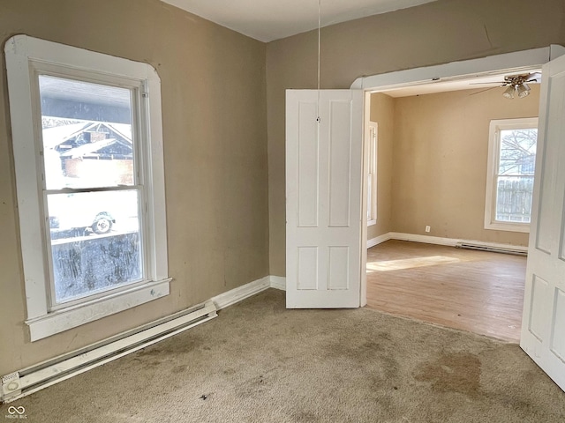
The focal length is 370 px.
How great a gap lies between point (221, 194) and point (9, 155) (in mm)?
1811

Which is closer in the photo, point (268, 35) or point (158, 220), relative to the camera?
point (158, 220)

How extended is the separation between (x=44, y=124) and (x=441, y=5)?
3177mm

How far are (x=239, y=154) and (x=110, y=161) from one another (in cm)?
138

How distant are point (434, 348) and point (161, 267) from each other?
2337 millimetres

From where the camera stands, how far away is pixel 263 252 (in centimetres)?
436

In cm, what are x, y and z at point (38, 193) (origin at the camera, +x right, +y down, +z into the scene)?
(-159, -12, 244)

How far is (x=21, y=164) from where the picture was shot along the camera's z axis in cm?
234

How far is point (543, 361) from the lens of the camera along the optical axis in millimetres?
2609

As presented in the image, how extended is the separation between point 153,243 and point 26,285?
95 cm

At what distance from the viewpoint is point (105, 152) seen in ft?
9.33

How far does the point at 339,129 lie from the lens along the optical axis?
354cm

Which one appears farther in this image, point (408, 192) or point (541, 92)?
point (408, 192)

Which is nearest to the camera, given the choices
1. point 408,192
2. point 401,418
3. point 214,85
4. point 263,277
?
point 401,418

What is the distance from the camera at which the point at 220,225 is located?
3.78 metres

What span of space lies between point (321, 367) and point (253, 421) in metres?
0.71

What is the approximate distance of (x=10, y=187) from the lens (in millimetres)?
2312

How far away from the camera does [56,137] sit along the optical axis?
254 centimetres

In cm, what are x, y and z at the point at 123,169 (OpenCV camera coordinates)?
(-127, -33, 298)

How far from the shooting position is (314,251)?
3717mm

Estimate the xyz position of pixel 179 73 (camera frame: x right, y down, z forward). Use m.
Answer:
(-0.90, -1.20, 3.26)

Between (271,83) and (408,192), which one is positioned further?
(408,192)

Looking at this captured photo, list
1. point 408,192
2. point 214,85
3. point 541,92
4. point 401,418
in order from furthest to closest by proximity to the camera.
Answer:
point 408,192, point 214,85, point 541,92, point 401,418
